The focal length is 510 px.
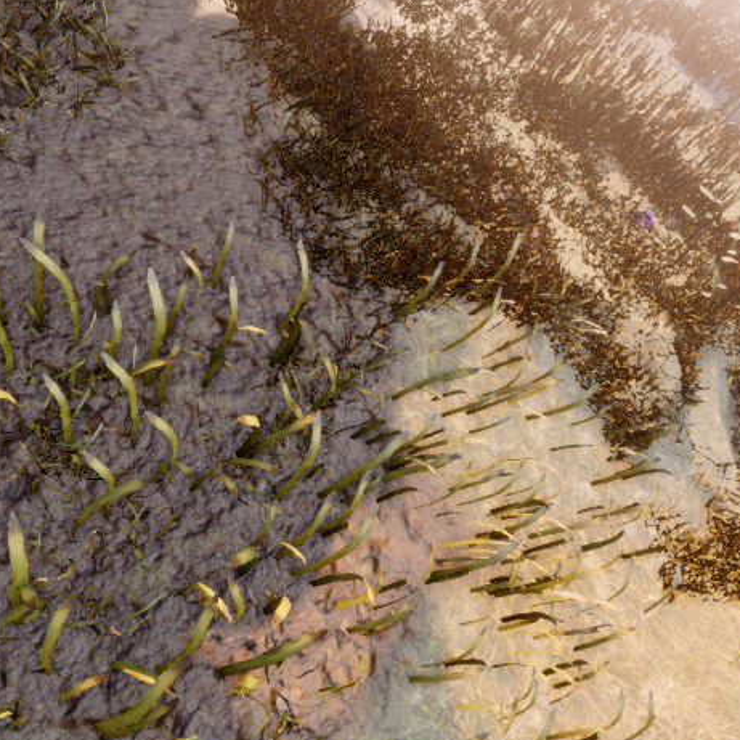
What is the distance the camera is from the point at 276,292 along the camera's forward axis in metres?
5.78

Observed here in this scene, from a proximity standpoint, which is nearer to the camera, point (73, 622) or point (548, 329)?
point (73, 622)

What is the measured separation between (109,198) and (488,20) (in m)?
14.0

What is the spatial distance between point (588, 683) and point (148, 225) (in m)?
7.15

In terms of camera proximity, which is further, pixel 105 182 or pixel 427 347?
pixel 427 347

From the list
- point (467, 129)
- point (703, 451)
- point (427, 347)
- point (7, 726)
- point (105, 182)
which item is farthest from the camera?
point (467, 129)

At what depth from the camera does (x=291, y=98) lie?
26.4ft

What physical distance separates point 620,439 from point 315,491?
6029mm

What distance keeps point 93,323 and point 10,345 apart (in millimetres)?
842

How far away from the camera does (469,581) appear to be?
18.7 feet

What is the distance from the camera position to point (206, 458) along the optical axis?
434cm

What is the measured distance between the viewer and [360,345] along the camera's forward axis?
19.3 feet

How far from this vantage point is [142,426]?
422 centimetres

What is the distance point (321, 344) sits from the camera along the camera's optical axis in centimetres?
570

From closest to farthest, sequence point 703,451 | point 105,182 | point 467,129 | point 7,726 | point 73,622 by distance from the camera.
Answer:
point 7,726 < point 73,622 < point 105,182 < point 703,451 < point 467,129

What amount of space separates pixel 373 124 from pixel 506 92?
5.98 meters

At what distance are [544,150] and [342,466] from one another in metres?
10.7

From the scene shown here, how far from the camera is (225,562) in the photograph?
3928mm

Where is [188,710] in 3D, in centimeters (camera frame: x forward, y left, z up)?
(330, 120, -228)

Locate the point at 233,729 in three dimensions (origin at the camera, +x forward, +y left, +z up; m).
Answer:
(3.37, 0.93, -2.47)

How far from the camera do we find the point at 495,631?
560 cm

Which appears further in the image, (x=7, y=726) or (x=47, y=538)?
(x=47, y=538)

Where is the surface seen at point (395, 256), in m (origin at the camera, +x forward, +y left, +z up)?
(6.85, -0.35, 1.46)
